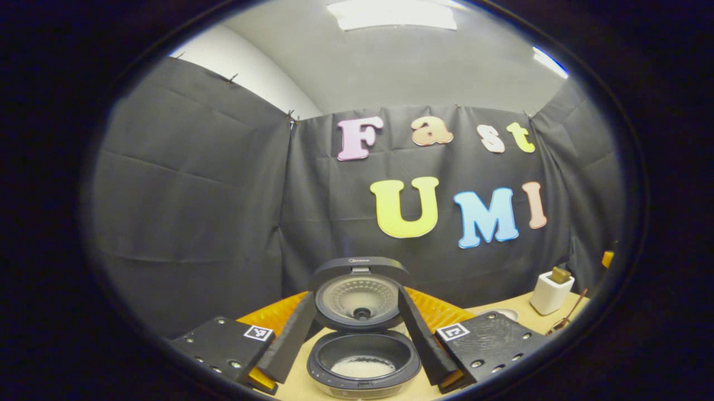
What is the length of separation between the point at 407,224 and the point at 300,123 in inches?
46.12

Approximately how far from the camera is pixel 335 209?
93.6 centimetres

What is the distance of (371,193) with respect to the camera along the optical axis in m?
0.918

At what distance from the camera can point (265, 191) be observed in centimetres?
94.7

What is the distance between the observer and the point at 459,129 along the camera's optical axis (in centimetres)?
92.4

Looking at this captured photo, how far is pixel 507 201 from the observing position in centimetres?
71.5

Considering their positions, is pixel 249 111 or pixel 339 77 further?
pixel 339 77

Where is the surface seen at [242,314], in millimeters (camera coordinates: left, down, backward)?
(553, 625, -553)

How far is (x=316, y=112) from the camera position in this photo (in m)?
2.735

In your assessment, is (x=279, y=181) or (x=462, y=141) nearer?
(x=462, y=141)

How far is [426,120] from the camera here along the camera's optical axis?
0.997 m

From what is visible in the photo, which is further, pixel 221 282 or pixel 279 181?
pixel 279 181

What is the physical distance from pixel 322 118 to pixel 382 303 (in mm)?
1364

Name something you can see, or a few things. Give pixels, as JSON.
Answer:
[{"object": "white chopstick holder", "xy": [550, 292]}, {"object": "rice cooker", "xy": [363, 365]}]

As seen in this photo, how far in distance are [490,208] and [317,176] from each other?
1004mm

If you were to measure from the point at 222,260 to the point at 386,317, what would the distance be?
0.722 meters

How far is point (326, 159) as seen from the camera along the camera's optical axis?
106.3cm

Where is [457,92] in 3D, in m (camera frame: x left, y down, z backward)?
(-1.516, -1.855, -1.876)
